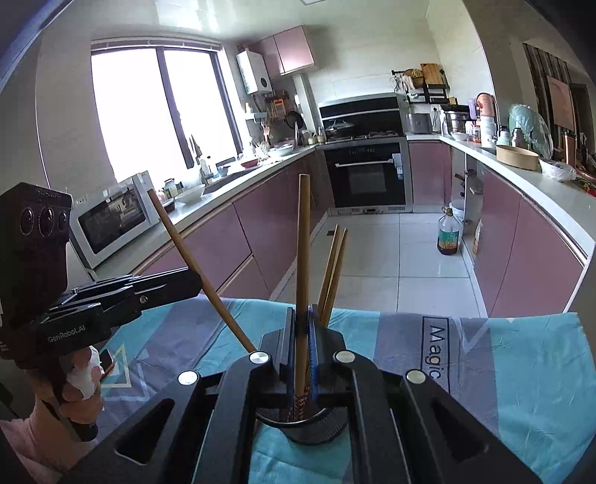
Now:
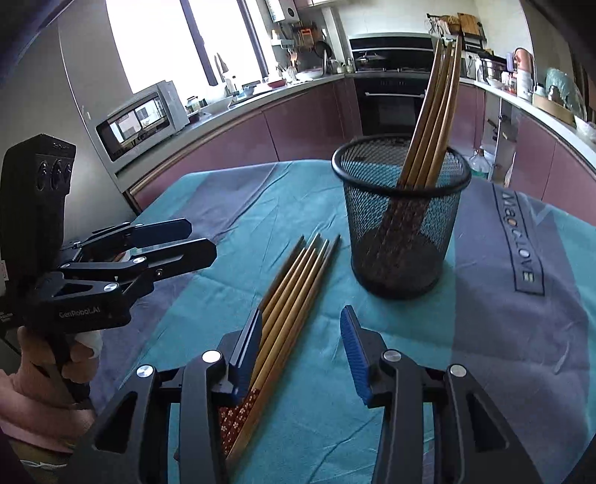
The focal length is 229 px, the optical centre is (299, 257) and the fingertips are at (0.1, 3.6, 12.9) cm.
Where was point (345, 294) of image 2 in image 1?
[272, 439]
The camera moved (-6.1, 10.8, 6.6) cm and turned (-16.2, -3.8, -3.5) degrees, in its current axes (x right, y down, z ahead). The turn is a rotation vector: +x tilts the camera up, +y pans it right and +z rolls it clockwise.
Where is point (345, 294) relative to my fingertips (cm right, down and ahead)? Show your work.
Match in image 1: (272, 439)
Lens distortion: too large to triangulate
Estimated depth ≈ 17.7 cm
Right of the camera = (x - centre x) × depth / focal length = (345 - 299) × 17.7 / 229 = 3.6 cm
Down from the camera = (y - centre y) × depth / focal length = (294 - 257) × 17.7 / 229 = 2.9 cm
From the fingertips = (right, down, depth) - fingertips = (3.6, 2.9, 17.7) - (0.1, 3.6, 12.9) = (3.5, -0.7, 4.8) cm
Would closing now pinch that exact spot? no
